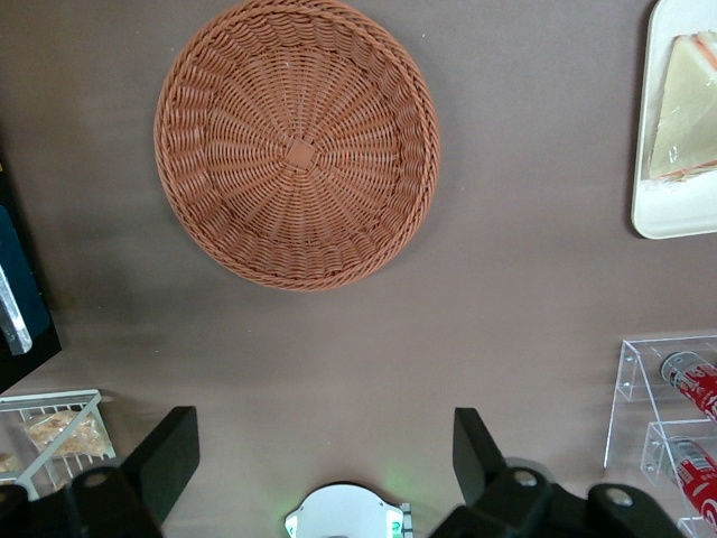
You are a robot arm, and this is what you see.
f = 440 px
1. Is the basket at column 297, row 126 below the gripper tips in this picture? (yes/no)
no
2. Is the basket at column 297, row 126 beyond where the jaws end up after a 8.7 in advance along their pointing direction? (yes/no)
yes
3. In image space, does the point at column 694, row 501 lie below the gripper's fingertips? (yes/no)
yes
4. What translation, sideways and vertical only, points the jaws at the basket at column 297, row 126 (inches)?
left by 2.2, then up by 6.3
